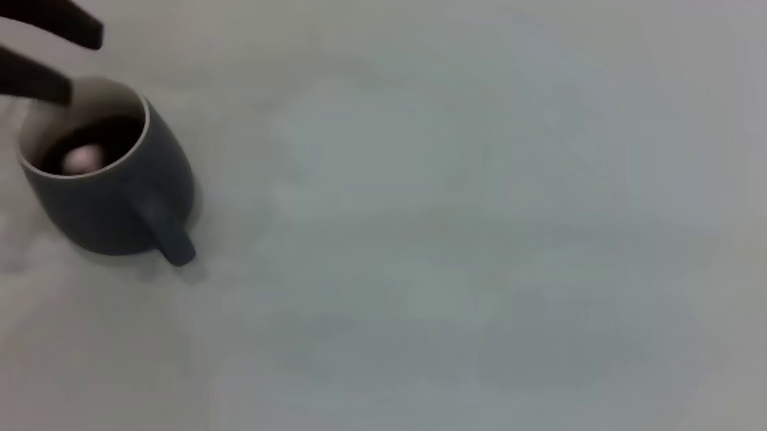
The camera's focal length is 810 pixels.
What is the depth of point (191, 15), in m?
0.660
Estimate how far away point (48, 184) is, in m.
0.484
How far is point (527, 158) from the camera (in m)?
0.594
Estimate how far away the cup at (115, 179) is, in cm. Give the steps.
Physical span ≈ 9.0 cm
Opposite edges: (49, 216), (178, 145)
Span in the image = √((178 − 49)² + (216 − 145)²) = 147 px
Depth = focal length × physical span / span in the image = 810 × 9.0 / 147 = 49.6 cm
